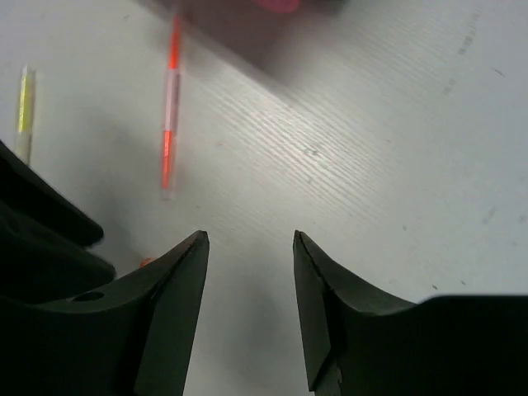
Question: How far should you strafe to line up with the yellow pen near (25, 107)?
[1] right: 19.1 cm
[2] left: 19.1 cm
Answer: 2

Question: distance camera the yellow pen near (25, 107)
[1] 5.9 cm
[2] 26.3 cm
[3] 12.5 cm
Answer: 2

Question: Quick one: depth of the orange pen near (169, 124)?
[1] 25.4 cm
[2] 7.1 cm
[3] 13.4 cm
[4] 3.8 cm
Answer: 1

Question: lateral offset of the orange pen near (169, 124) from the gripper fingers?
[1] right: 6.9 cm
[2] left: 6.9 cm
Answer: 2

